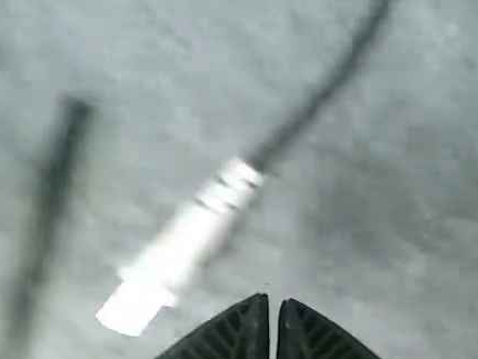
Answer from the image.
A gripper closing on the white plug at (x=201, y=225) needs an opening of about 15 mm.
